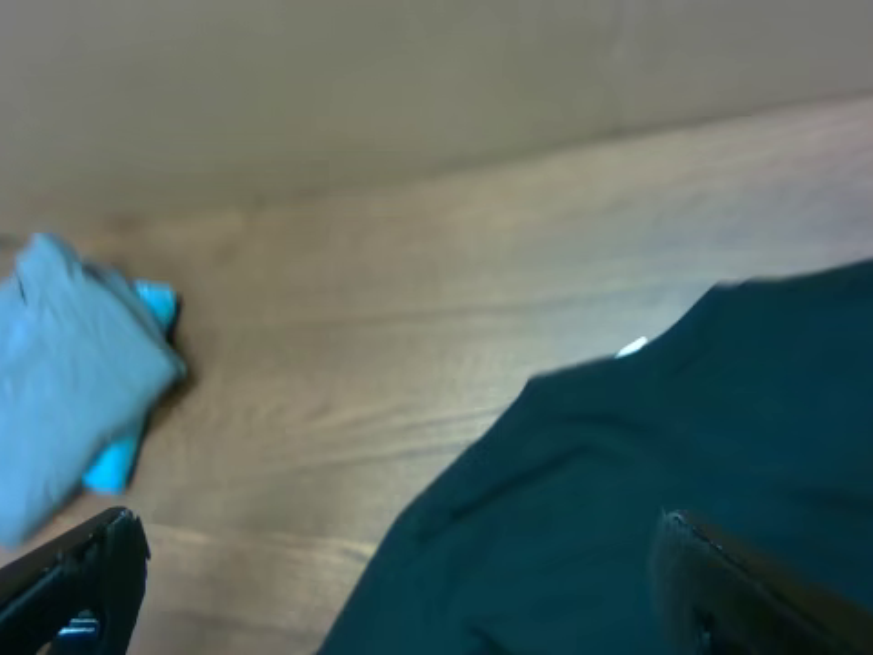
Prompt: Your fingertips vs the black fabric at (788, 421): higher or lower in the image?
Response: In the image, the fingertips appear lower than the black fabric at (788, 421).

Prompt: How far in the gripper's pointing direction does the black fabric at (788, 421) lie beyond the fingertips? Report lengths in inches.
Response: Around 11 inches forward.

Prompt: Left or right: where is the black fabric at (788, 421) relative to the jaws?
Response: Right!

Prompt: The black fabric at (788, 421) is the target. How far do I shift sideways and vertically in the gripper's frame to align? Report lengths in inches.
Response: It's 11 inches right and 6 inches down in the gripper's frame.

